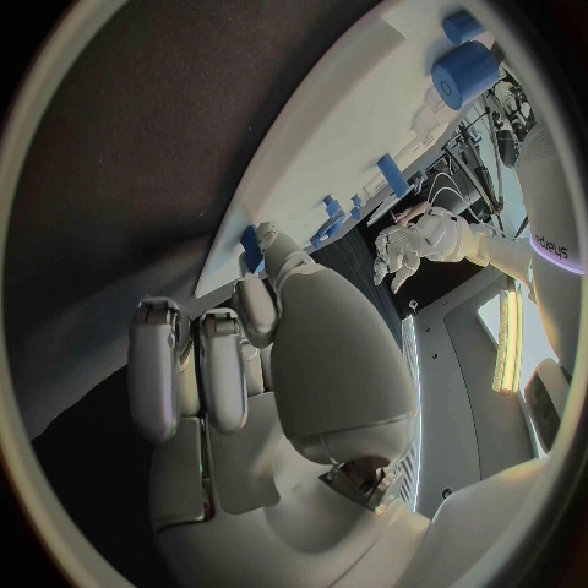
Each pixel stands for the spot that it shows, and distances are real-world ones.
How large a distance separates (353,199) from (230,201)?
21.4cm

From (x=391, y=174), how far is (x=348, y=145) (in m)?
0.075

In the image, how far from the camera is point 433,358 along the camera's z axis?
1572 millimetres

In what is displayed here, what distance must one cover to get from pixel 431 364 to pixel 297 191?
2383mm

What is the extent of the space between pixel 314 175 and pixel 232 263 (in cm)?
10.4

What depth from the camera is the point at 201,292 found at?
6.48 inches

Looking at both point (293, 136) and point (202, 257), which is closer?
point (293, 136)

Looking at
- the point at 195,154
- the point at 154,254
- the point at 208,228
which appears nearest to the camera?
the point at 195,154

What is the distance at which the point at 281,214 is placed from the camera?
124 millimetres

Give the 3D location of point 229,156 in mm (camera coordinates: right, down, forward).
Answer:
(-27, -51, 64)

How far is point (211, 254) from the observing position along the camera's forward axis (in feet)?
0.387

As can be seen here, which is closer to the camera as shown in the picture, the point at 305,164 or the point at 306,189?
the point at 305,164

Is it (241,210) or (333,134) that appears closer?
(333,134)

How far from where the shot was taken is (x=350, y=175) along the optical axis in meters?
0.134

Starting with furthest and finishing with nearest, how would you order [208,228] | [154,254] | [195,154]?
[208,228] > [154,254] > [195,154]

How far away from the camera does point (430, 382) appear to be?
1.360 m

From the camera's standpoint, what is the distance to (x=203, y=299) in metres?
0.198

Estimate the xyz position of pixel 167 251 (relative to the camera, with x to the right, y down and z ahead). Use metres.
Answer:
(-0.074, -0.020, 0.083)

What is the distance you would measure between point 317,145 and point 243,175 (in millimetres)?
42

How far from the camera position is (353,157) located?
10.0cm

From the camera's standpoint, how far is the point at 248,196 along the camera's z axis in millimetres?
87

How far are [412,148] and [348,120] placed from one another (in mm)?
211

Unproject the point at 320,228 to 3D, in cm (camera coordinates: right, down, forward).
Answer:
(5.4, -9.1, 27.6)
